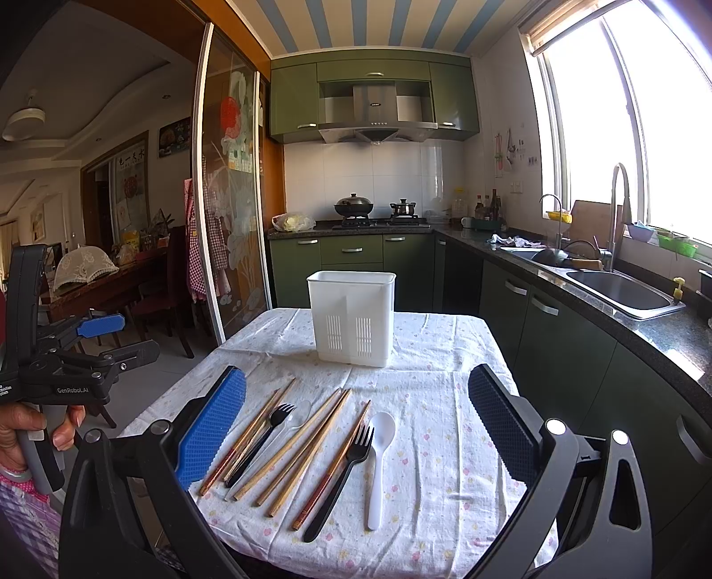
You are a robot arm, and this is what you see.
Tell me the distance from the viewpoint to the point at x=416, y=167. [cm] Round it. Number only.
233
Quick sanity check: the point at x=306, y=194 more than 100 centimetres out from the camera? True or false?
True
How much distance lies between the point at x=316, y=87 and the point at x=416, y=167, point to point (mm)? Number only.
1166
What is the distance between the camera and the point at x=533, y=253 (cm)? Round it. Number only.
106
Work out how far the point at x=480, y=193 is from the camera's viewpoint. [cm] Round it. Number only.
205
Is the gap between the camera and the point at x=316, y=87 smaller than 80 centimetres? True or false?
False
